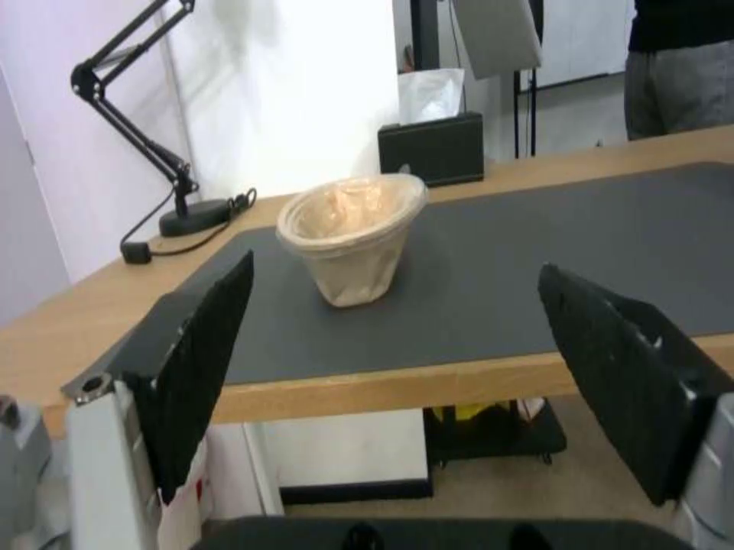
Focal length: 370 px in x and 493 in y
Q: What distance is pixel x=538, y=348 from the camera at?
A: 26.9 cm
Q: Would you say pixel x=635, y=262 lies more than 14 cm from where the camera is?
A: Yes
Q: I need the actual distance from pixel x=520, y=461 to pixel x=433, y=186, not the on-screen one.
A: 87.3 cm
